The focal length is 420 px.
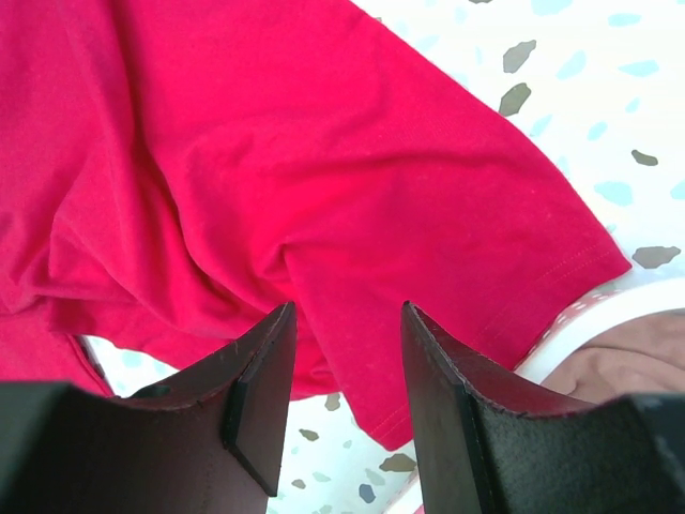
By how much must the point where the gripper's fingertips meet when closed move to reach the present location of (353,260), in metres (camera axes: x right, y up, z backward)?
(0.003, 0.020, -0.111)

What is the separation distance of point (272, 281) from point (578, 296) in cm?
18.5

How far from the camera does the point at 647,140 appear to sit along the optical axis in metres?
0.221

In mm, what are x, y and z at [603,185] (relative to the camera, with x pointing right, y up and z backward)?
(139, 43, -230)

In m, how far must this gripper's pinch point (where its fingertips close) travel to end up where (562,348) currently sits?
0.090

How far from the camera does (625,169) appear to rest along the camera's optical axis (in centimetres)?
22.6

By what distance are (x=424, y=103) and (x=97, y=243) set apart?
23.1 cm

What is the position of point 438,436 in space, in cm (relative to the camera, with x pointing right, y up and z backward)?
(1.8, -3.6, -8.7)

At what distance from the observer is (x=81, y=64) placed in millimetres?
259

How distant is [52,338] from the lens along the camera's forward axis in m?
0.341

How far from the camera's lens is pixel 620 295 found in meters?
0.159

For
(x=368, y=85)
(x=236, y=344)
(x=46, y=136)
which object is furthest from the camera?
(x=46, y=136)

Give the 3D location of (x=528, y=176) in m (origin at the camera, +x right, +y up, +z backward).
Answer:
(0.099, 0.049, -0.234)

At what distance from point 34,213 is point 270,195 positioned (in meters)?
0.191

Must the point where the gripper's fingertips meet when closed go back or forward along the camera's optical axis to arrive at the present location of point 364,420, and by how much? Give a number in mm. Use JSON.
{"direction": "forward", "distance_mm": 96}

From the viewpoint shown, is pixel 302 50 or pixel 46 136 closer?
pixel 302 50

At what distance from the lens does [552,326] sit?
22.8 cm

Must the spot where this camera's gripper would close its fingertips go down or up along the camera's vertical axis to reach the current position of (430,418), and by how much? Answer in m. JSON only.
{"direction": "down", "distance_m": 0.017}

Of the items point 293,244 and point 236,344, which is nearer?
point 236,344

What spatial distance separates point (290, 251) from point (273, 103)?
9.4cm

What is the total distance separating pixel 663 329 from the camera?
0.701 feet

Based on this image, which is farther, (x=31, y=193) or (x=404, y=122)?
(x=31, y=193)

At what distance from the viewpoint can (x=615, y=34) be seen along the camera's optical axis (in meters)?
0.216

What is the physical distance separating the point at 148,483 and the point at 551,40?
0.262 m

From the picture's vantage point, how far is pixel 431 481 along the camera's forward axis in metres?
0.094

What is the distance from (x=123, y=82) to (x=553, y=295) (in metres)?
0.296

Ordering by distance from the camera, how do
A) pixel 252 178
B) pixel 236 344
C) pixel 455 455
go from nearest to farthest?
pixel 455 455 → pixel 236 344 → pixel 252 178
